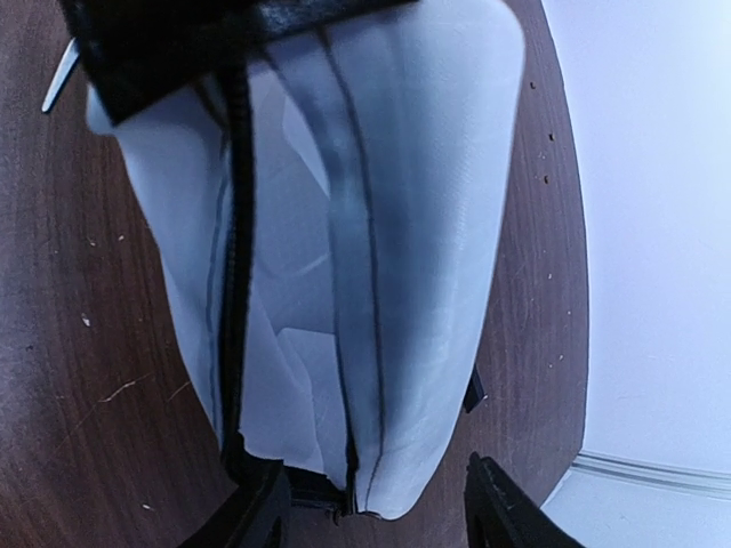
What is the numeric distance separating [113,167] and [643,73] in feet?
2.055

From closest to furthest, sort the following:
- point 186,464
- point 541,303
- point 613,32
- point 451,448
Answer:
point 186,464, point 451,448, point 541,303, point 613,32

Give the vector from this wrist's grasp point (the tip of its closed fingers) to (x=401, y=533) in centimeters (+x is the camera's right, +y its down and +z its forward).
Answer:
(2.1, 14.1, 15.1)

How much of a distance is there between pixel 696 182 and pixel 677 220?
0.063 m

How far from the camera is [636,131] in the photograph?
17.54 inches

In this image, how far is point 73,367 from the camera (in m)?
0.118

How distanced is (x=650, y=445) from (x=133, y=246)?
28.71 inches

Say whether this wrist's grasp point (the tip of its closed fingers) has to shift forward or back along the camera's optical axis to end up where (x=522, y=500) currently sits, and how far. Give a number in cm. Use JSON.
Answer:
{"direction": "back", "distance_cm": 2.5}

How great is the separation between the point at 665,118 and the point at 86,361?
0.655 m

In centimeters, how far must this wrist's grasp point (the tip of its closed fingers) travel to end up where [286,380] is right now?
9.7

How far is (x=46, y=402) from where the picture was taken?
0.357 ft

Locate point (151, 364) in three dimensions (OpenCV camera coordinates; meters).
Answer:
(-0.092, 0.039, 0.141)

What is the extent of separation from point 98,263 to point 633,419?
70.7 cm

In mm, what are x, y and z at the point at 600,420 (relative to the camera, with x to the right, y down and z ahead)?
(392, 256, 551)

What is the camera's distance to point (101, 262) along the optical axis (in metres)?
0.128

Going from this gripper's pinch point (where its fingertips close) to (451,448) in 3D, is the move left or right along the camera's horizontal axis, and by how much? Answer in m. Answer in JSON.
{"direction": "right", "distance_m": 0.062}

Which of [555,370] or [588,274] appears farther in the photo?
[588,274]

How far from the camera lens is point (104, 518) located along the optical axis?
0.387ft

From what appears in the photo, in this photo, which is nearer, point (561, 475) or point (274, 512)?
point (274, 512)

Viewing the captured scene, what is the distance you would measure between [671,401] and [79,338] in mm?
700

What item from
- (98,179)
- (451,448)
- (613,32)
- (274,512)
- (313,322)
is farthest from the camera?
(613,32)

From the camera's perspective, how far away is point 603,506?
0.471m

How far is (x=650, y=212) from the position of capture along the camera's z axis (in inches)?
17.92

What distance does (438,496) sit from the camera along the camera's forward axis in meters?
0.272

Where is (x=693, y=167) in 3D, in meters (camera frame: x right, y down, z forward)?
(0.450, -0.145, 0.396)

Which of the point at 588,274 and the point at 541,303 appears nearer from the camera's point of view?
the point at 541,303

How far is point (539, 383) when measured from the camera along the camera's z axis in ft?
1.295
